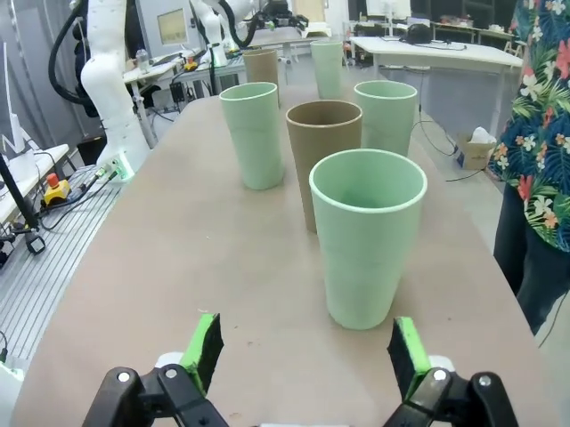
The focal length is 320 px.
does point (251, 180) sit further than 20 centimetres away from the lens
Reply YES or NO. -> YES
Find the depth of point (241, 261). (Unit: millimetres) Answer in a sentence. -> The depth of point (241, 261) is 401 millimetres.
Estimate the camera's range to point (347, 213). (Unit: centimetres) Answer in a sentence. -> Seen from the camera, point (347, 213) lies at a depth of 20.3 centimetres.
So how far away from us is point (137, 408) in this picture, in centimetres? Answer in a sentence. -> The depth of point (137, 408) is 8.0 centimetres.
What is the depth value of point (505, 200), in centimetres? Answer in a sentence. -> From the lens, point (505, 200) is about 65.9 centimetres away.
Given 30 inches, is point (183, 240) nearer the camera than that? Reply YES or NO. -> YES
